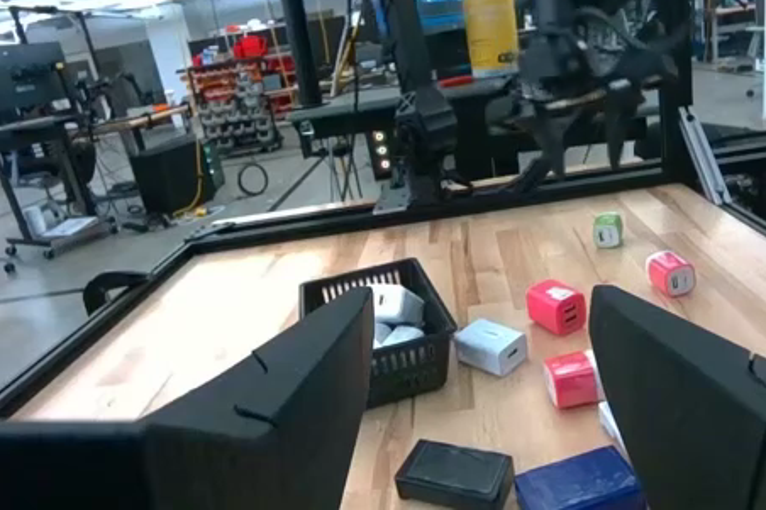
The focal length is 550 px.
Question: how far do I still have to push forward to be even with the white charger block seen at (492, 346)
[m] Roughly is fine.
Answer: 0.26 m

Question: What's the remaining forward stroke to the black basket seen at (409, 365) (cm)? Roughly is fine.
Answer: 23 cm

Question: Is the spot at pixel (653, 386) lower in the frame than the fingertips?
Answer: Yes

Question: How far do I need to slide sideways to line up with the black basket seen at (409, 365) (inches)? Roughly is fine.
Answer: Left: 1 in

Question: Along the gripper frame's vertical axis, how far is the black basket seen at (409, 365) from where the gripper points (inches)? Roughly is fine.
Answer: Down: 7 in

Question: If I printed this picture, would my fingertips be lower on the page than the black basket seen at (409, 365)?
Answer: No

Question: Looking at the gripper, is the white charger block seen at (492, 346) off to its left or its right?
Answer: Right

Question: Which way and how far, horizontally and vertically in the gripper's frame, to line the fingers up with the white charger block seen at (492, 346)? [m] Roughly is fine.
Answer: Right: 0.03 m / down: 0.18 m

